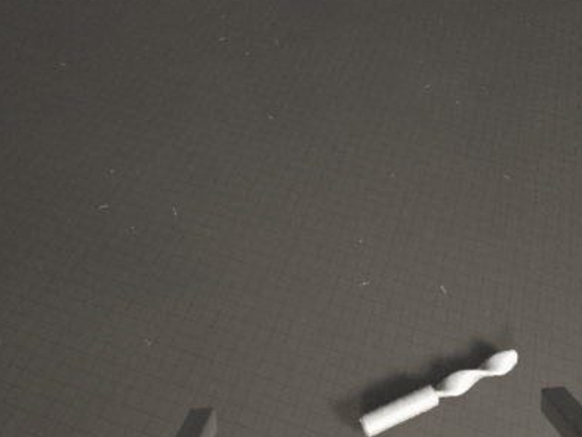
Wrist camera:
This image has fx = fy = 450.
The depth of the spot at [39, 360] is 26.8 centimeters.
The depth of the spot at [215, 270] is 28.7 centimeters.
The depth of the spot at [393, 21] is 40.0 centimeters.
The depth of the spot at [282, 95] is 36.1 centimeters.
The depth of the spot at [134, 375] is 25.9 centimeters.
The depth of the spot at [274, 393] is 24.6 centimeters.
